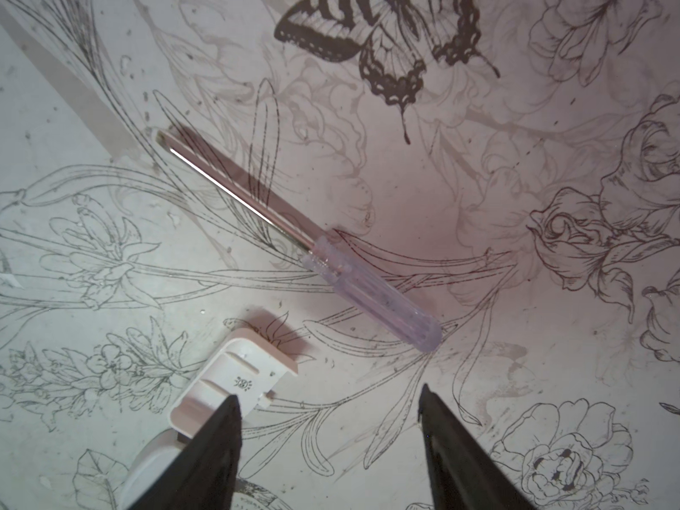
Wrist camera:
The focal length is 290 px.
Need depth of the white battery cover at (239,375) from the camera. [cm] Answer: 13.8 centimetres.
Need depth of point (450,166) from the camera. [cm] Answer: 13.0 centimetres.
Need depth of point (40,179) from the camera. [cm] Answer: 10.8 centimetres.
